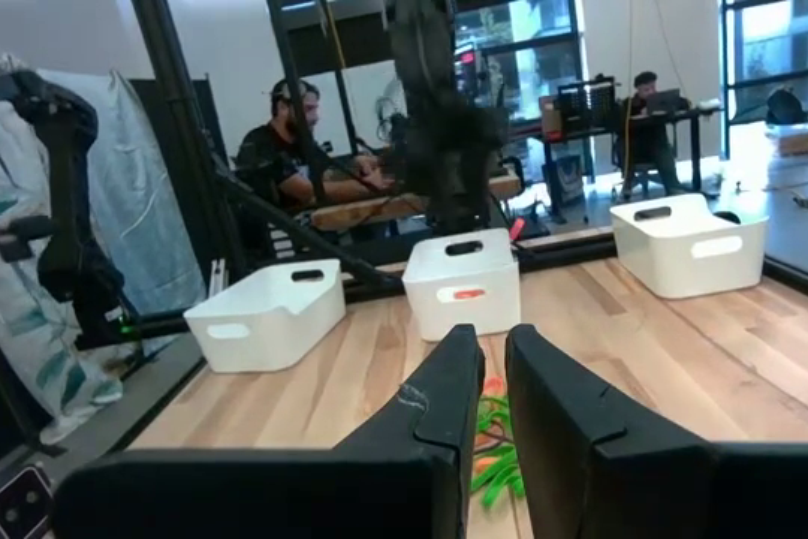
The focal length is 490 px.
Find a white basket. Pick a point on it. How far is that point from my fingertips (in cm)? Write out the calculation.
Where the fingertips would meet: at (500, 353), depth ≈ 10.9 cm
White basket: at (261, 324), depth ≈ 56.8 cm
Ahead = object depth − fingertip depth = 56.8 − 10.9 = 45.9 cm
Right of the fingertips ≈ -23.5 cm
Down from the fingertips ≈ 4.4 cm
Total distance = √(ahead² + right² + down²) = √(45.9² + (-23.5)² + 4.4²) = 51.8 cm
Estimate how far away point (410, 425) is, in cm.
6.3
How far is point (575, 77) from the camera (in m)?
3.822
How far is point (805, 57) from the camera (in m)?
3.822
